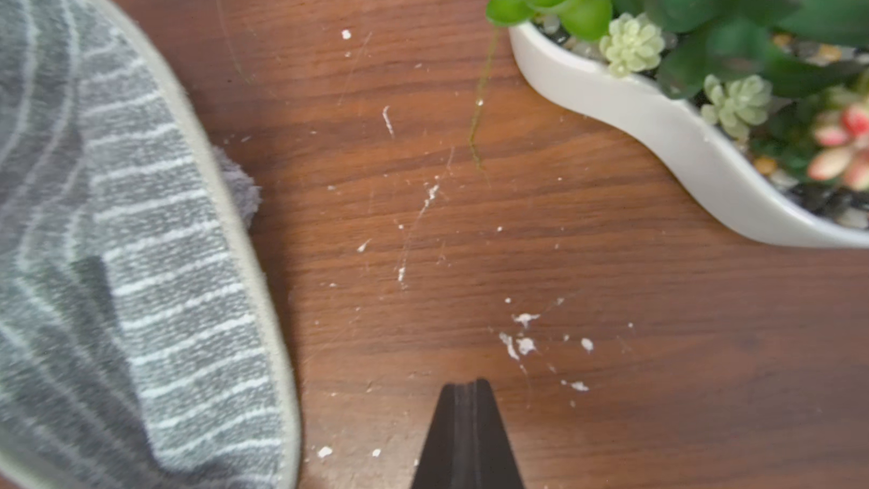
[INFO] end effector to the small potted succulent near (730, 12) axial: 0.039 meters
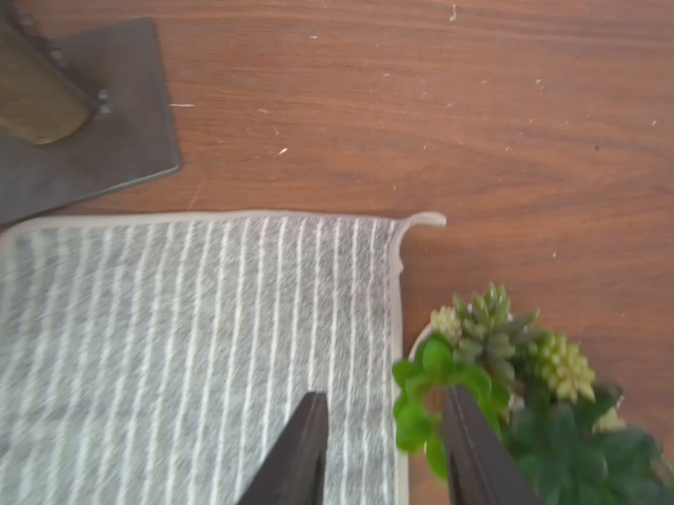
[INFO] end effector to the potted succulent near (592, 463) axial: 0.019 meters
